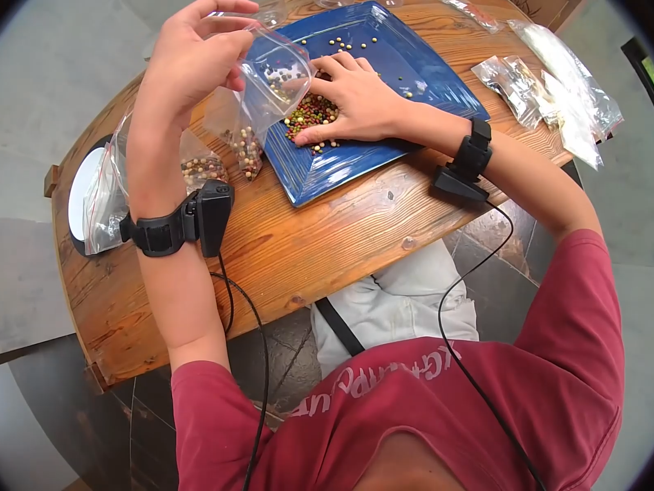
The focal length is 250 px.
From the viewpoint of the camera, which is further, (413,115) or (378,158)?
(378,158)

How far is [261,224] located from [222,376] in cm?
19.0

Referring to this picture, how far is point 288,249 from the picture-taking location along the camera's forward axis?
1.027 ft

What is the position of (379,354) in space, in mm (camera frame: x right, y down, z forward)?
(76, 153, 327)

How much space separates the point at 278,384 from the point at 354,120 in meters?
1.163

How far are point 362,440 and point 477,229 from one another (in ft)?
3.631

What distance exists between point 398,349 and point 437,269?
0.515 feet

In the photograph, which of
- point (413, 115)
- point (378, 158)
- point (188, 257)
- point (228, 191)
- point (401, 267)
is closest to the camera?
point (228, 191)

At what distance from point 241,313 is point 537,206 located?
38.7 centimetres

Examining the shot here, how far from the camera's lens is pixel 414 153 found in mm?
306

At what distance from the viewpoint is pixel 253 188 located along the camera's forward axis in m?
0.319

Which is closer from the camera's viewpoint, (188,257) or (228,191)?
(228,191)

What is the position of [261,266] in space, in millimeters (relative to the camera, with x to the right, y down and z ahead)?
(-84, 27, 315)

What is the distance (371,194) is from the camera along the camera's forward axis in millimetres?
308

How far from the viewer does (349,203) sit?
0.310 m

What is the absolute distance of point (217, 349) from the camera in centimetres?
26.0

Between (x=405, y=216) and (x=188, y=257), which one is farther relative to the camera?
(x=405, y=216)

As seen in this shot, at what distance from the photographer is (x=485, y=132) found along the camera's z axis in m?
0.209

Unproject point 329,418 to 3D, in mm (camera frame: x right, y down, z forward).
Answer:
(4, 168, 203)

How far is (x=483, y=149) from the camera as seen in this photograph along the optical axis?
212mm

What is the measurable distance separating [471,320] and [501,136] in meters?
0.334

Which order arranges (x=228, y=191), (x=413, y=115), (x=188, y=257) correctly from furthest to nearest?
(x=413, y=115) → (x=188, y=257) → (x=228, y=191)

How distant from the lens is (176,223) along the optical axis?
177mm
